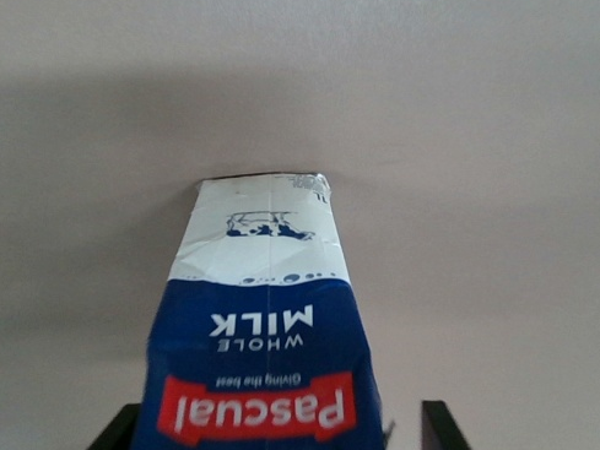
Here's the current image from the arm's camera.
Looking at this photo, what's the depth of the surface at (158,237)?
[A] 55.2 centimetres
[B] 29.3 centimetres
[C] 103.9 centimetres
B
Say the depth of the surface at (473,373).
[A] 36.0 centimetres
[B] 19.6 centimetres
A
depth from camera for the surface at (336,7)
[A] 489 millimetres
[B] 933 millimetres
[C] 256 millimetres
C
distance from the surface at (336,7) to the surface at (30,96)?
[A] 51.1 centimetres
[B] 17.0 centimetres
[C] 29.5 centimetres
B
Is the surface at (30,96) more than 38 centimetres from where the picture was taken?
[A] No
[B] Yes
A
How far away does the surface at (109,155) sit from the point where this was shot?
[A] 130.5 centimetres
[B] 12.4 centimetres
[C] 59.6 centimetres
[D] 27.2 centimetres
D
